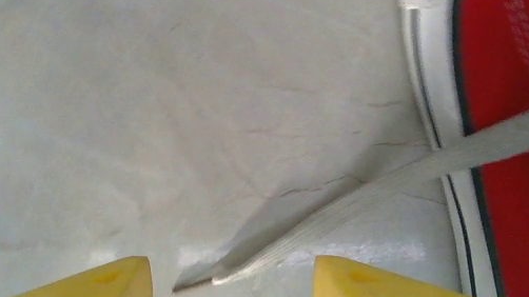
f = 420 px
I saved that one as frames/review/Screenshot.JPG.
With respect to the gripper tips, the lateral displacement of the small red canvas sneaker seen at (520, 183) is 0.095 meters to the right.
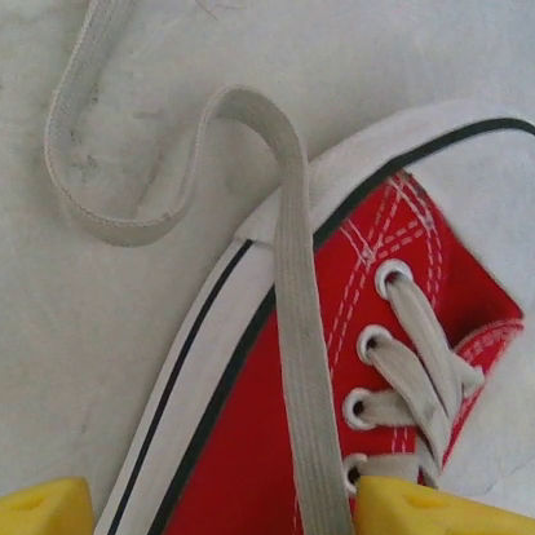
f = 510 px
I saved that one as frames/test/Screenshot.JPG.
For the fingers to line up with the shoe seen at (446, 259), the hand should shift 0.057 meters to the right.
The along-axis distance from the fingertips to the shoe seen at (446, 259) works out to 0.052 meters.
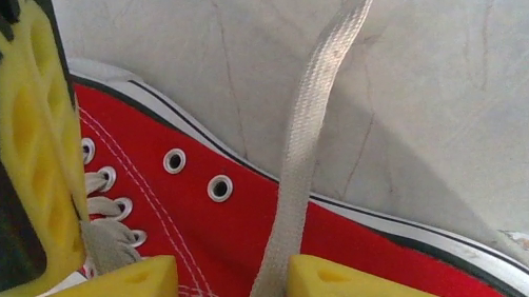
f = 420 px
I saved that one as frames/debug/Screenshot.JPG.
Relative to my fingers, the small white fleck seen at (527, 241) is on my right.
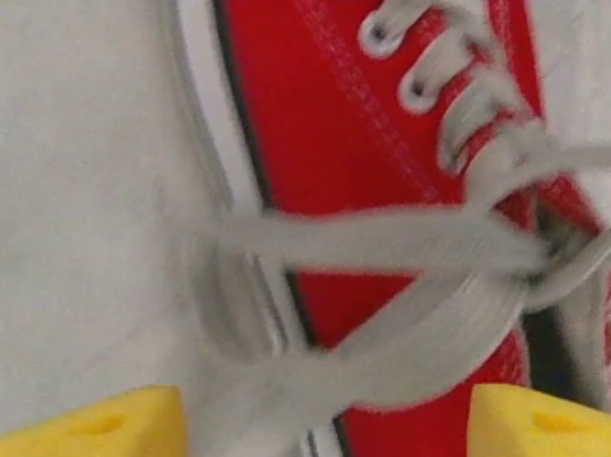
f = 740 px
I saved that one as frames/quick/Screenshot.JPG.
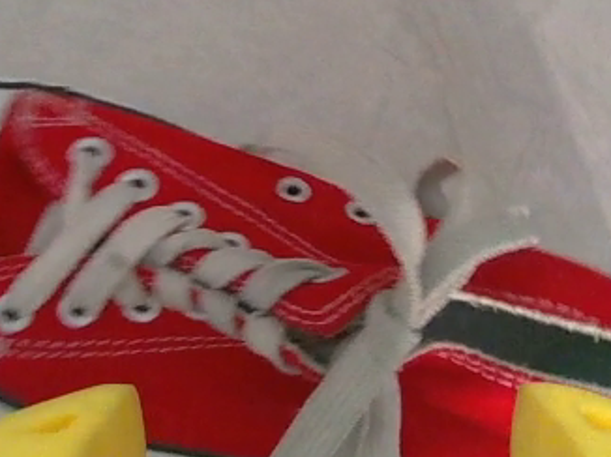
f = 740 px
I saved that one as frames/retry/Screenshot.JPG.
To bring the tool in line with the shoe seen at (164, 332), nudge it left.
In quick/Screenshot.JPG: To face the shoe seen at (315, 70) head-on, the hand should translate 0.002 meters to the left and 0.017 meters up.
